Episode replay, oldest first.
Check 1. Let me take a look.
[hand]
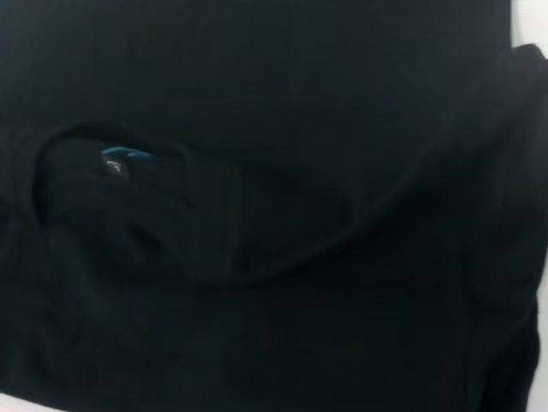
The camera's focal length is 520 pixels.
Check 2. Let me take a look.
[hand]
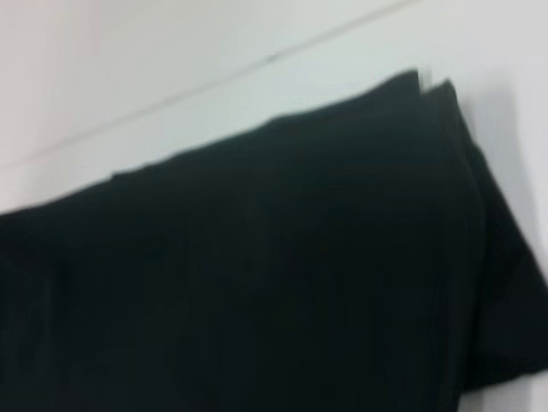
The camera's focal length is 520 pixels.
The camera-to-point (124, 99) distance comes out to 51.8 cm.
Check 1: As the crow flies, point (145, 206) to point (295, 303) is 12.7 cm.
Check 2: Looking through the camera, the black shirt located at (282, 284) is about 31.0 cm away.
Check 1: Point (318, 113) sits 30.8 cm from the camera.
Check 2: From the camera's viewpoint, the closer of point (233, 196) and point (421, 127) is point (421, 127).
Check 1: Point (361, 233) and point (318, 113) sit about 8.5 cm from each other.
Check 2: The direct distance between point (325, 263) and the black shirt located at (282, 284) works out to 3.0 cm.
